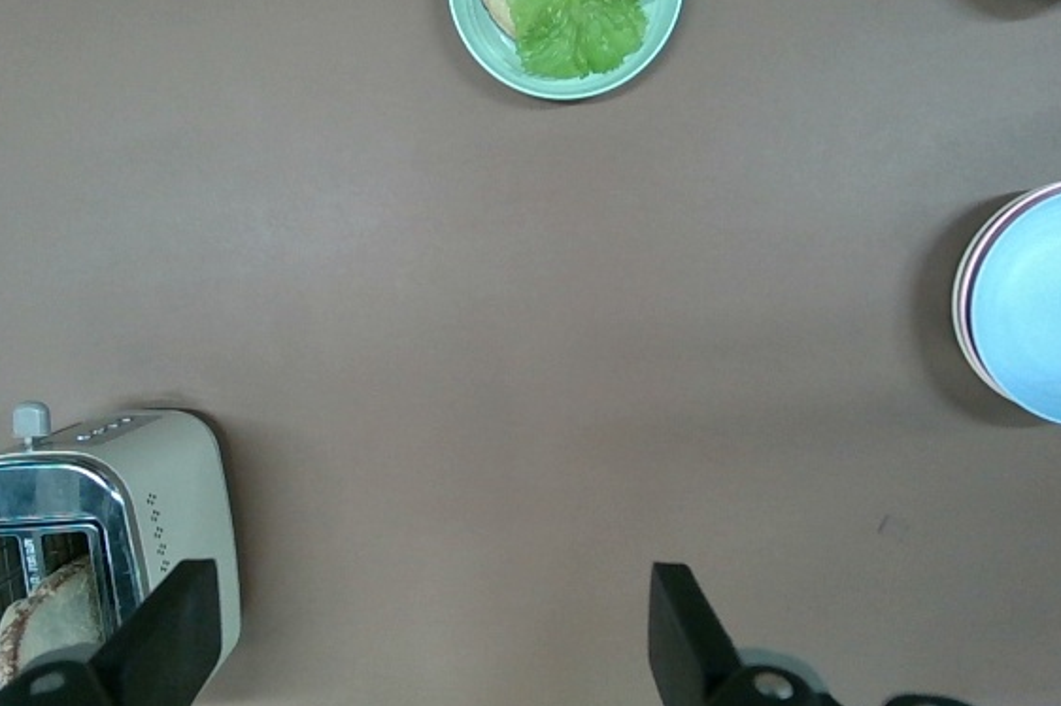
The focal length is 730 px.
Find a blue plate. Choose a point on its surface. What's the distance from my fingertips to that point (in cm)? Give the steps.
Where the fingertips would meet: at (433, 607), depth ≈ 16.4 cm
Blue plate: at (1026, 285), depth ≈ 61.0 cm
Forward = object depth - fingertip depth = 61.0 - 16.4 = 44.6 cm
Right of the fingertips ≈ 47.0 cm
Down from the fingertips ≈ -10.0 cm
Straight-line distance = √(forward² + right² + down²) = √(44.6² + 47.0² + (-10.0)²) = 65.6 cm
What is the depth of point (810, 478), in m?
0.653
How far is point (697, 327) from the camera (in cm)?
64.5
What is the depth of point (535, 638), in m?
0.681
